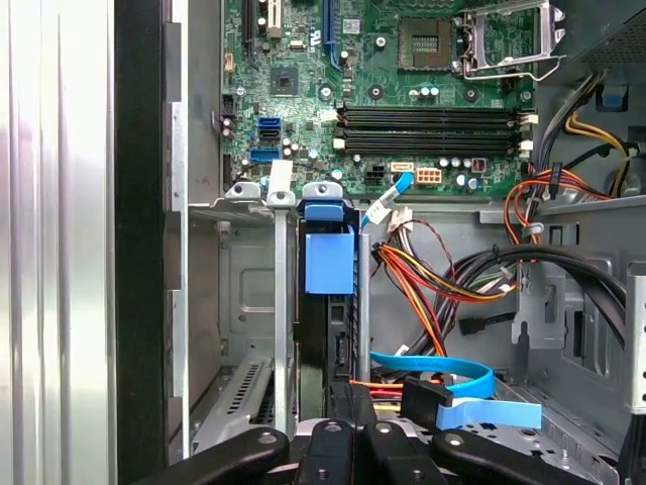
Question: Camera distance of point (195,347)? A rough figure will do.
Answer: 0.25 m

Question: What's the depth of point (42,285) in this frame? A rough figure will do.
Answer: 0.33 m

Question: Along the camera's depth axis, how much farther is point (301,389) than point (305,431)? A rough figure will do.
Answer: 0.06 m

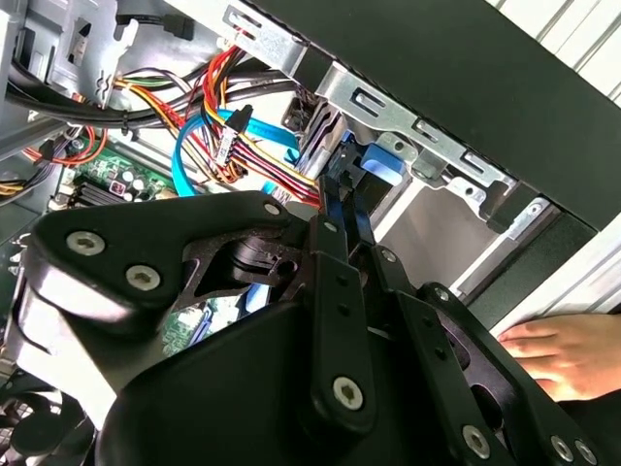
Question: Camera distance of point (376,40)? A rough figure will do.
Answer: 0.12 m

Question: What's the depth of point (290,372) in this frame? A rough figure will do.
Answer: 0.07 m

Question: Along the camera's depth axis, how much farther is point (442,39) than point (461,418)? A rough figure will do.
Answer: 0.05 m

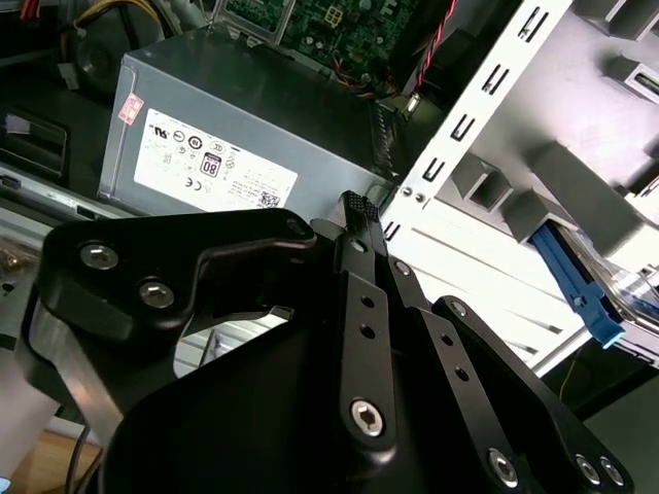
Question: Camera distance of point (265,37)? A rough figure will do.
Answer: 0.28 m

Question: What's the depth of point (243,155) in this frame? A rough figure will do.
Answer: 0.20 m

